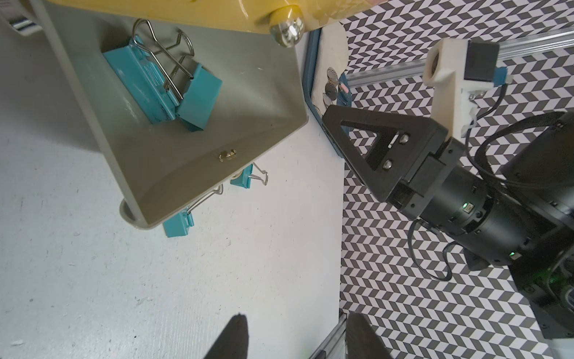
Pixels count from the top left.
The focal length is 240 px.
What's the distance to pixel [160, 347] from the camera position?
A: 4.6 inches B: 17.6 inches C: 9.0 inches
C
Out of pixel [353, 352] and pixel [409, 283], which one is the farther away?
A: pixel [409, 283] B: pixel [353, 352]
A
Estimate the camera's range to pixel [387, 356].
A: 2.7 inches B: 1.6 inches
A
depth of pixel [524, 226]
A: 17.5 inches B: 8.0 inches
B
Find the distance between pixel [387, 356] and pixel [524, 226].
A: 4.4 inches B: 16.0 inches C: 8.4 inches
C
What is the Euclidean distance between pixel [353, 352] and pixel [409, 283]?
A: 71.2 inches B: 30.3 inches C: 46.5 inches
B
